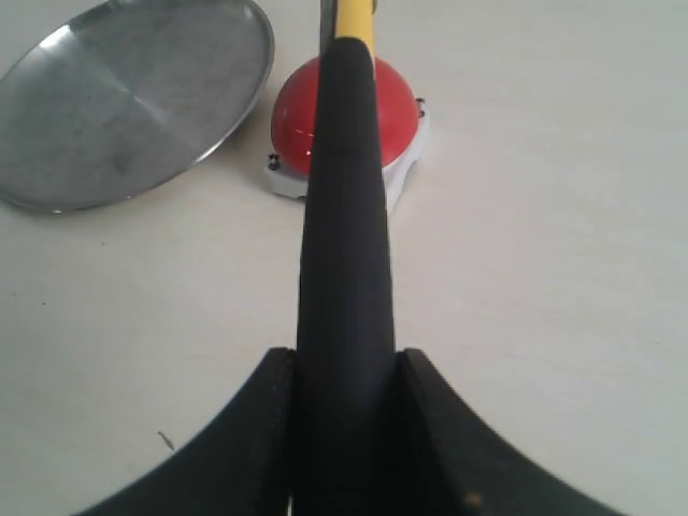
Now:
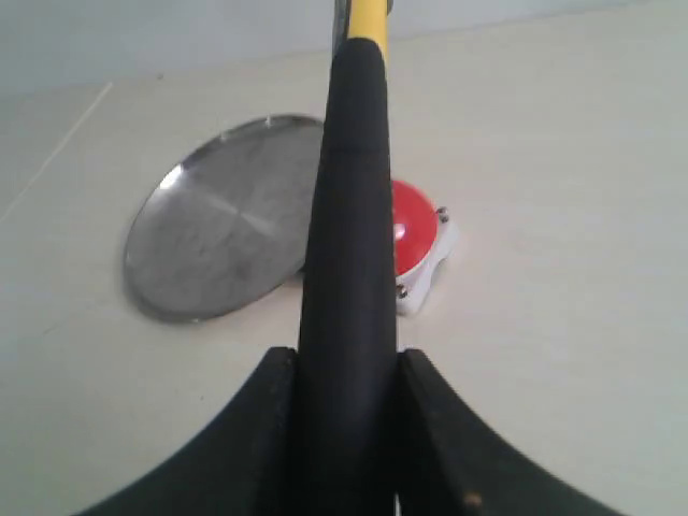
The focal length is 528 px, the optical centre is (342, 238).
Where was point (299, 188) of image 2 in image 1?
[207, 76]
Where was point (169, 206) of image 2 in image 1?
[47, 72]
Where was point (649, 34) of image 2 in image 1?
out of view
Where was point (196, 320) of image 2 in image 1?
[56, 212]
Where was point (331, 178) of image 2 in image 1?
moved
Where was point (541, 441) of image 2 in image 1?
hidden
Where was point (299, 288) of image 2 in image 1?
[187, 192]
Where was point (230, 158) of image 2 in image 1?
[131, 28]
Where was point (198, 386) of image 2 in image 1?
[46, 289]
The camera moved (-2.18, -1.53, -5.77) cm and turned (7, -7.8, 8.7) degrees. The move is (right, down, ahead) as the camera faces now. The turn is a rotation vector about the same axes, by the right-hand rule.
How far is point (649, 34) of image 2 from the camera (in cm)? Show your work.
In image 1: out of view, so can't triangulate
Estimated depth ≈ 46.0 cm
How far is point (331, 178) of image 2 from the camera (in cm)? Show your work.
In image 1: it moved, so can't triangulate
Estimated depth ≈ 13.1 cm
